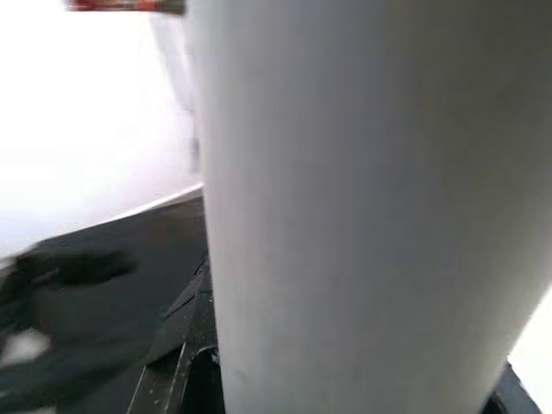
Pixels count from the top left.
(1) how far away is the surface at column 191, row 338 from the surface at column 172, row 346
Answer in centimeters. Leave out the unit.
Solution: 0.4
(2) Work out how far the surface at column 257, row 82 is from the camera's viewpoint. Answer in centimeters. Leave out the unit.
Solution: 4.7
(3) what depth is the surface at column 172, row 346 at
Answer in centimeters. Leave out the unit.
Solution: 6.4
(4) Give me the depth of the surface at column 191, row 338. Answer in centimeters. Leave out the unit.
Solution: 6.4
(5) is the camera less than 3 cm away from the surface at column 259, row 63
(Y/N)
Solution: N
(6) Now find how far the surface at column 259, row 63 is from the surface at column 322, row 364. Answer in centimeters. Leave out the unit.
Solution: 4.8
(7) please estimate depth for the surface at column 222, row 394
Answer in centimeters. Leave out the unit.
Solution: 6.4
